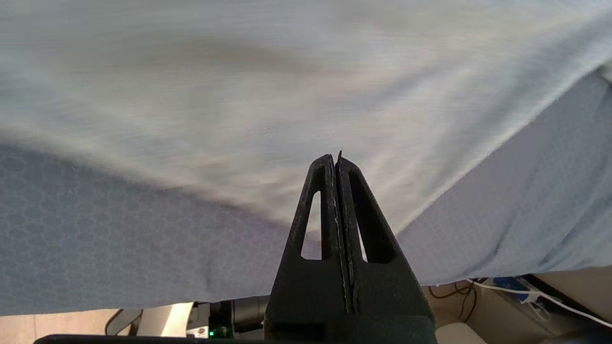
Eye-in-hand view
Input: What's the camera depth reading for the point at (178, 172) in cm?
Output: 15.7 cm.
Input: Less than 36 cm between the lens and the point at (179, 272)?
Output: Yes.
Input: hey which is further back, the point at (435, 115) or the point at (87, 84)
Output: The point at (435, 115).
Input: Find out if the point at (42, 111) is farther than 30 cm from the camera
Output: No.
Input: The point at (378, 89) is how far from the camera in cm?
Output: 18.3 cm.
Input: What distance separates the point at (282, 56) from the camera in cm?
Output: 15.7 cm.
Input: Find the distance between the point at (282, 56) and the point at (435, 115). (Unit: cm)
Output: 11.2 cm.
